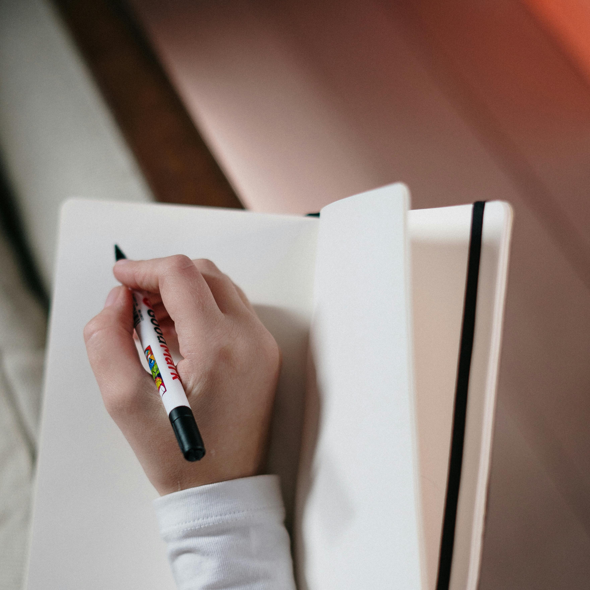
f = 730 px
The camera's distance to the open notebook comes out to 327mm.
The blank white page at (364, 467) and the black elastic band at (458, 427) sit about 41mm from each other.
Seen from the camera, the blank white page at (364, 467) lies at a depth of 302mm.
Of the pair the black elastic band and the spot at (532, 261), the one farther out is the spot at (532, 261).
